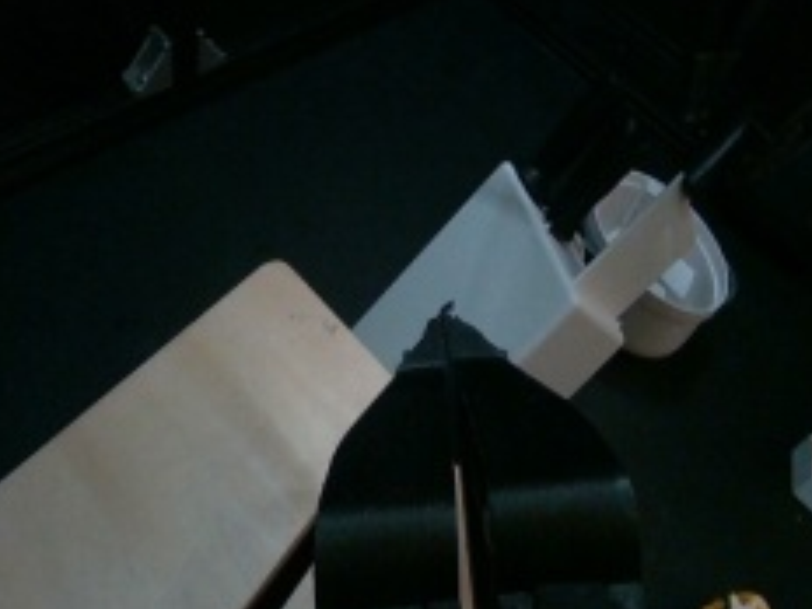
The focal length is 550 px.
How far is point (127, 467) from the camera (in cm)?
16.5
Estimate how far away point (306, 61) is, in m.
0.493
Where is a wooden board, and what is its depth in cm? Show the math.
Position in the image: (124, 551)
Opposite edges: (65, 433), (264, 576)
Size in the image = √((264 - 65)² + (576 - 433)²) = 245 px
True size ≈ 6.9 cm
Distance = focal length × true size / size in the image = 550 × 6.9 / 245 = 15.5 cm
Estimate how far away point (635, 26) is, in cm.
80.3
